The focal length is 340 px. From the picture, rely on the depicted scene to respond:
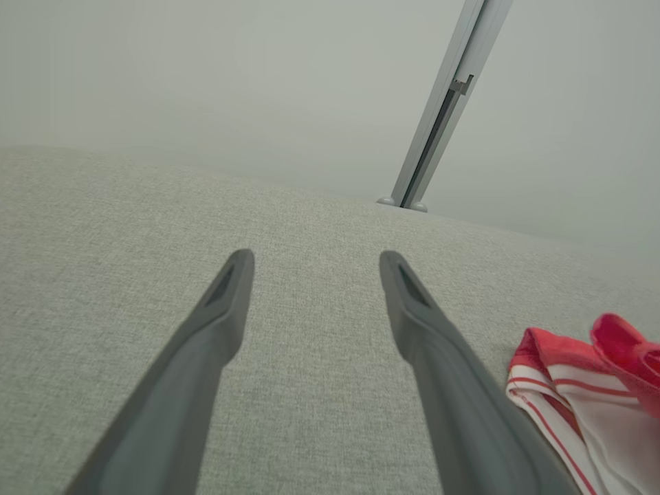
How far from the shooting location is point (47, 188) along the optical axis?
289 millimetres

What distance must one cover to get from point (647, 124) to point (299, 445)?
873mm

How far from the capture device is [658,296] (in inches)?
14.66

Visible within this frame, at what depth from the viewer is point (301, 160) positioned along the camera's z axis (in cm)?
67.1

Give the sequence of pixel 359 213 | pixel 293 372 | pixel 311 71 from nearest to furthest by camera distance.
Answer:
pixel 293 372 < pixel 359 213 < pixel 311 71

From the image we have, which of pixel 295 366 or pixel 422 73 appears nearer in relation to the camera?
pixel 295 366

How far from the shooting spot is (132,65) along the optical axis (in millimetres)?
560

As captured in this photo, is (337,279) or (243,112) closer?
(337,279)

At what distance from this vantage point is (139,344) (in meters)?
0.184

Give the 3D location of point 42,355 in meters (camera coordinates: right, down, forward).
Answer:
(-0.147, 0.055, 0.167)

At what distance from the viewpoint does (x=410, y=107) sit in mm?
613

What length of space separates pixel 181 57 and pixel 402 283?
63.6 centimetres

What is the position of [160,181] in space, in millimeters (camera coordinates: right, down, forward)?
(-177, -70, 346)

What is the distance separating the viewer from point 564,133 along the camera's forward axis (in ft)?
2.126

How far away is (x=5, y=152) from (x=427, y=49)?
609 mm

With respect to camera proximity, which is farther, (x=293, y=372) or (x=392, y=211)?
(x=392, y=211)

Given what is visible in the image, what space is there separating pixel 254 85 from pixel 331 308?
0.501 m

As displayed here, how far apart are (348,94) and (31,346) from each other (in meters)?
0.572

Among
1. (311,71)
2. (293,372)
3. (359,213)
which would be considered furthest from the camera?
(311,71)

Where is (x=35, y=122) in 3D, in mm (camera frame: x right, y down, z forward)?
(-565, -241, 611)

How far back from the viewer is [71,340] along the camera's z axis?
177 mm

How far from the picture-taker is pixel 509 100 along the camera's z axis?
0.614 m

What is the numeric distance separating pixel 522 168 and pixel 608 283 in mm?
400
